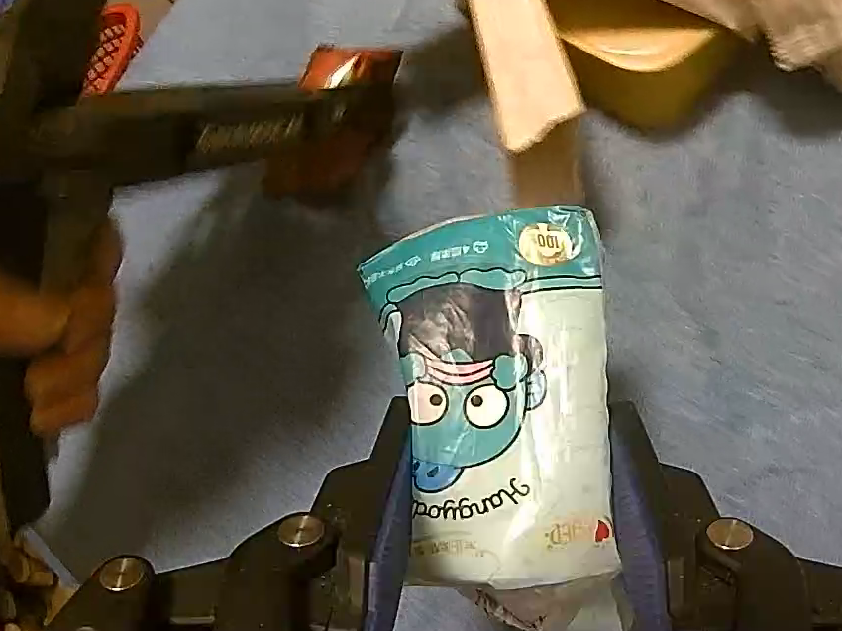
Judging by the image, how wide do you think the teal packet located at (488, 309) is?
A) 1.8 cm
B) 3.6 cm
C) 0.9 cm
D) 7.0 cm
B) 3.6 cm
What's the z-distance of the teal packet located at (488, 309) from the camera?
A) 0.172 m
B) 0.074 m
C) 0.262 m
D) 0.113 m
D) 0.113 m
